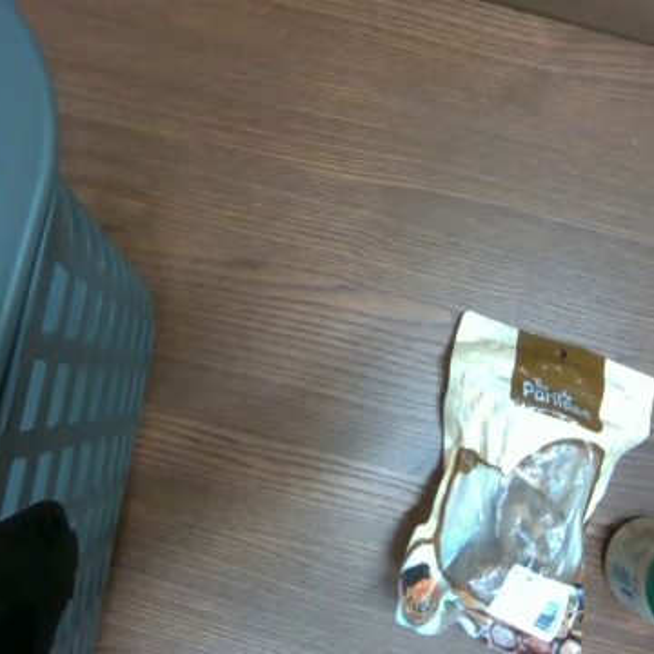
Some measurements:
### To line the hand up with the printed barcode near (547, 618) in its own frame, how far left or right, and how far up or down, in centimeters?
12.0 cm right and 27.0 cm down

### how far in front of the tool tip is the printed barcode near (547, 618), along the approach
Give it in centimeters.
19.3 cm

